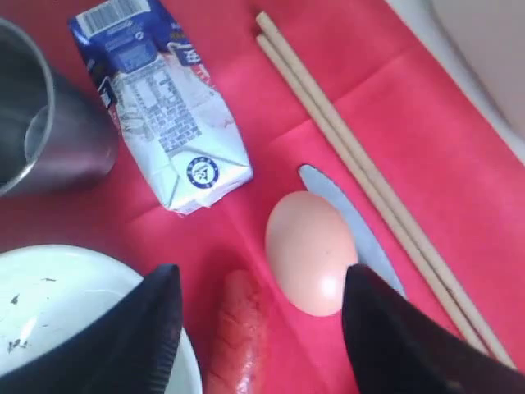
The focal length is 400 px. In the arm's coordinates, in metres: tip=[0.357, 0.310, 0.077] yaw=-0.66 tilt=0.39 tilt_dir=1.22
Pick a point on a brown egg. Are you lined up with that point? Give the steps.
Brown egg: at (310, 248)
Going straight down, the gripper lands at: (279, 257)
Error right in the image ≈ 0.014 m
Error up in the image ≈ 0.005 m
Image right, in the arm's axes = (cos(yaw), sin(yaw)) = (cos(-0.66), sin(-0.66)) = (0.790, -0.613)
Image up, in the arm's axes = (-sin(yaw), cos(yaw)) = (0.613, 0.790)
Move = error right × image right + error up × image up = 0.014 × (0.790, -0.613) + 0.005 × (0.613, 0.790) = (0.014, -0.005) m
New position = tip + move = (0.357, 0.310) + (0.014, -0.005) = (0.371, 0.305) m
Distance to move = √(0.014² + (-0.005)²) = 0.015 m
Lined up (within 0.02 m)? 0.015 < 0.02, so yes
